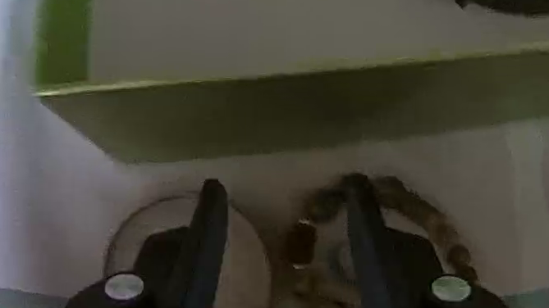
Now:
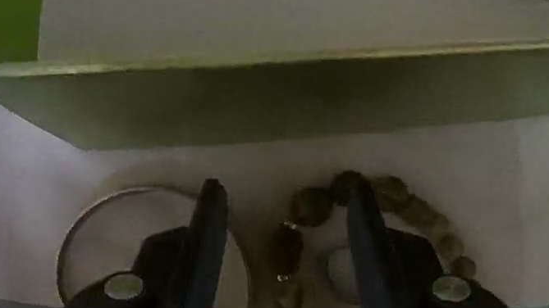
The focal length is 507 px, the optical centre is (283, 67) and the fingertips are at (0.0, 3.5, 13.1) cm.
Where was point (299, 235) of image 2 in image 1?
[312, 230]
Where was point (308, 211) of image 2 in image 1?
[319, 210]
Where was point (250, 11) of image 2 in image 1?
[264, 41]
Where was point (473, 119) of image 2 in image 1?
[466, 124]
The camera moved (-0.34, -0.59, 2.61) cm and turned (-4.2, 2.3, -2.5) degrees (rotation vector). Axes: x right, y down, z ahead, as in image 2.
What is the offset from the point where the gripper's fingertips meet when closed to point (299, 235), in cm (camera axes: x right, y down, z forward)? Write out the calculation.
Match in image 1: (312, 230)
Lens distortion: small
Without the rotation = (312, 230) rotated by (4.2, -2.3, 2.5) degrees = (285, 190)
Parallax in y = 190 - 235 = -45 px
Pixels from centre = 190 - 67 = 123 px
Depth = (focal length * move down - pixels from centre * move ahead) / parallax = (507 * (-0.59) - 123 * 2.61) / (-45) = (-299.13 - 321.03) / (-45) = -620.16 / (-45) = 13.8 cm
Right of the camera ≈ 0.4 cm
Down from the camera ≈ 4.8 cm
Offset = (right, down, depth) - fingertips = (0.4, 4.8, 13.8) - (0.0, 3.5, 13.1) = (0.4, 1.3, 0.7) cm
Would closing now pinch that exact spot? maybe
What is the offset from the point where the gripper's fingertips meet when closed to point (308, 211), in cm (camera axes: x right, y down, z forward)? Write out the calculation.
Match in image 1: (319, 210)
Lens distortion: small
Without the rotation = (319, 210) rotated by (4.2, -2.3, 2.5) degrees = (293, 171)
Parallax in y = 171 - 211 = -40 px
Pixels from centre = 171 - 67 = 104 px
Depth = (focal length * move down - pixels from centre * move ahead) / parallax = (507 * (-0.59) - 104 * 2.61) / (-40) = (-299.13 - 271.44) / (-40) = -570.57 / (-40) = 14.3 cm
Right of the camera ≈ 0.7 cm
Down from the camera ≈ 4.2 cm
Offset = (right, down, depth) - fingertips = (0.7, 4.2, 14.3) - (0.0, 3.5, 13.1) = (0.7, 0.7, 1.2) cm
Would closing now pinch that exact spot? maybe
